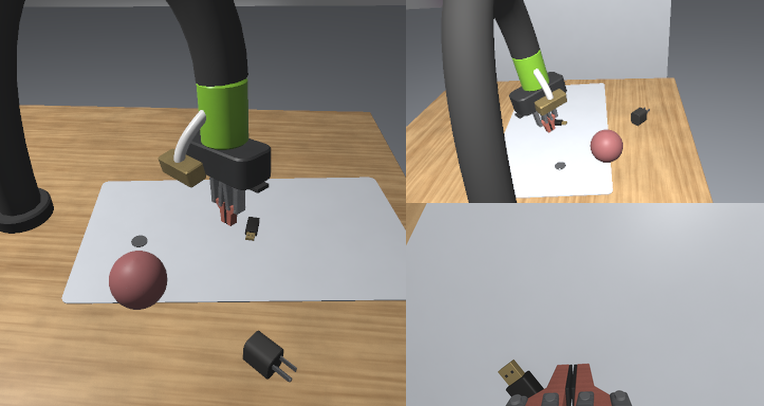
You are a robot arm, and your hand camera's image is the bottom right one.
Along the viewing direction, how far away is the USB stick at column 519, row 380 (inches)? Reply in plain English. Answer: Looking through the camera, the USB stick at column 519, row 380 is about 4.2 inches away.
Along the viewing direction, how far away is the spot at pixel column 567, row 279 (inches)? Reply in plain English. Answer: Looking through the camera, the spot at pixel column 567, row 279 is about 4.0 inches away.
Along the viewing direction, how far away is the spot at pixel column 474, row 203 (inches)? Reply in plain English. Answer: Looking through the camera, the spot at pixel column 474, row 203 is about 4.0 inches away.
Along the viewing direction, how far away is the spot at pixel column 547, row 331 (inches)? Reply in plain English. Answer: Looking through the camera, the spot at pixel column 547, row 331 is about 4.3 inches away.
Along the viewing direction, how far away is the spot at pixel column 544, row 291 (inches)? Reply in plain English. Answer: Looking through the camera, the spot at pixel column 544, row 291 is about 4.1 inches away.
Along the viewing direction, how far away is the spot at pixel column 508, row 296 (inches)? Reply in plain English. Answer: Looking through the camera, the spot at pixel column 508, row 296 is about 4.3 inches away.
